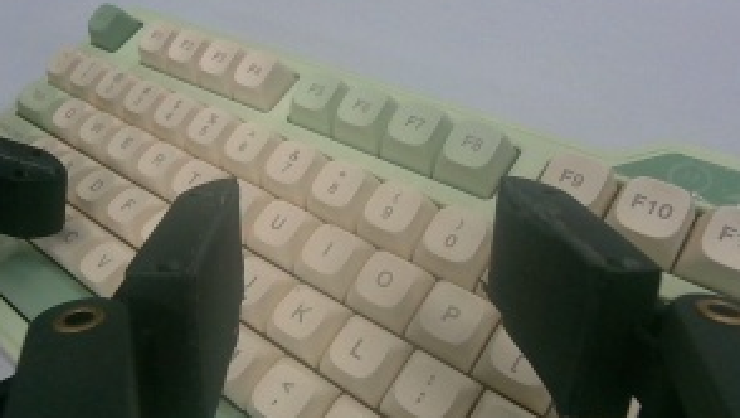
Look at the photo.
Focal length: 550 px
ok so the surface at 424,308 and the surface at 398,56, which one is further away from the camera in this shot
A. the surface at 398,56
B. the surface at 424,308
A
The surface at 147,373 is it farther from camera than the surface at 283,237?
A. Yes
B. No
B
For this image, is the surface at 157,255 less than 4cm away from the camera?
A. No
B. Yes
A
